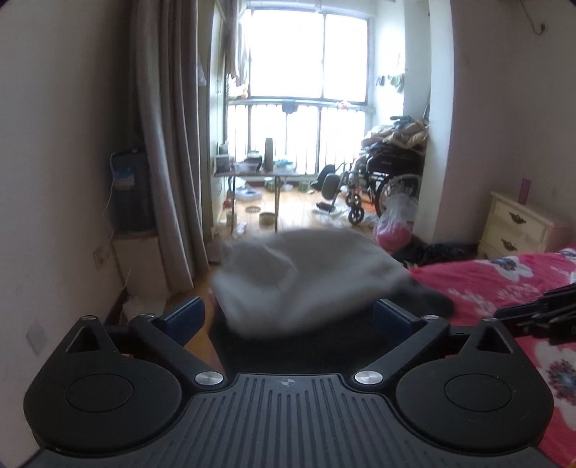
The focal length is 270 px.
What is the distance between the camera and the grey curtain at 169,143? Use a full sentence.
Seen from the camera, the grey curtain at 169,143 lies at a depth of 1048 mm.
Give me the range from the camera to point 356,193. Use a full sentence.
From the lens, point 356,193 is about 2140 mm away.
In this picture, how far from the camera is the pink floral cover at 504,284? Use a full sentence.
From the lens, the pink floral cover at 504,284 is about 541 mm away.
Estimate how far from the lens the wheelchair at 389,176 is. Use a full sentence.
Looking through the camera, the wheelchair at 389,176 is about 1890 mm away.
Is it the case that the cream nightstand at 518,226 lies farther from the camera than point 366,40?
no
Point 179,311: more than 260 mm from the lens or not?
no
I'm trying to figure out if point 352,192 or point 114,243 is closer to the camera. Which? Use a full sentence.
Out of point 352,192 and point 114,243, closest to the camera is point 114,243.
